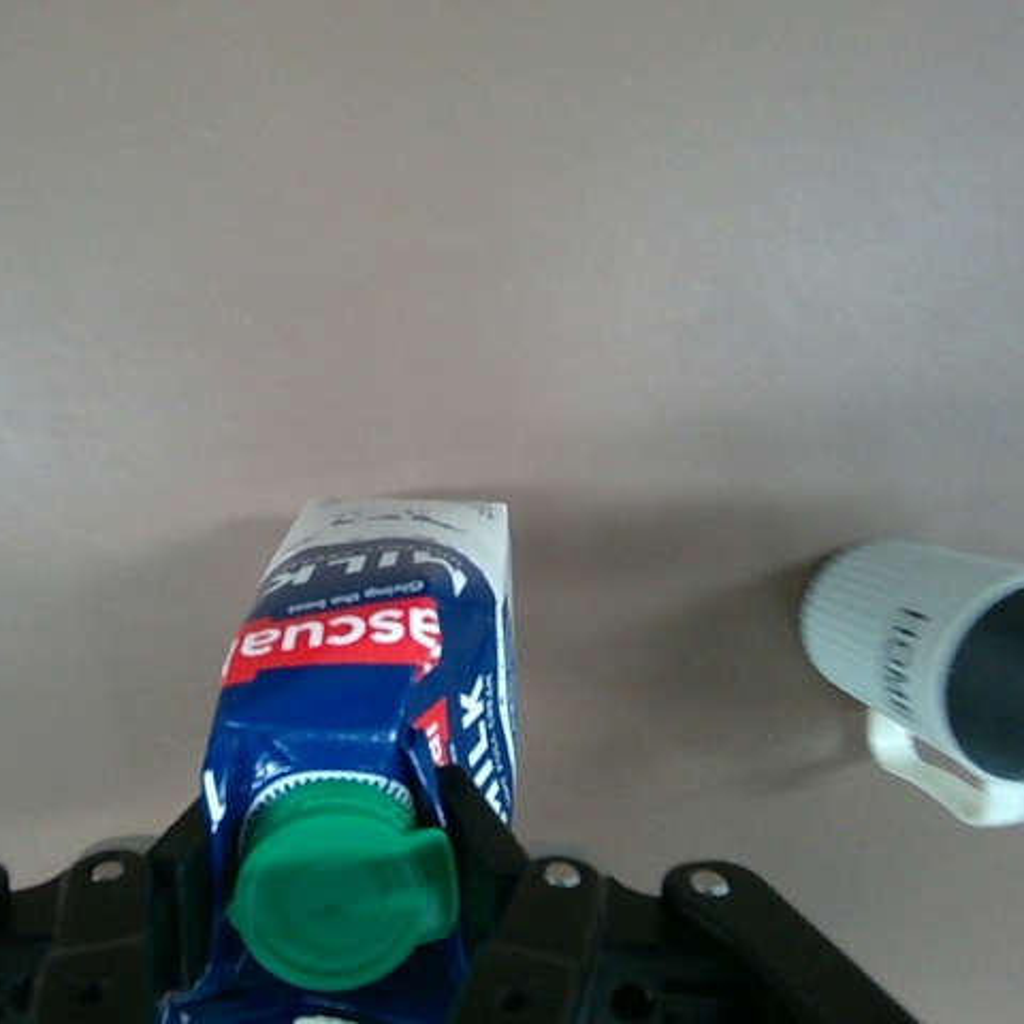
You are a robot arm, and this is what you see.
Of the green cap at column 342, row 886 or the cup at column 954, row 641, which would a right-moving sweep hit last?

the cup

If you rotated the image a full 360 degrees, which side of the cup at column 954, row 641 would the green cap at column 342, row 886 be on, left or right?

left

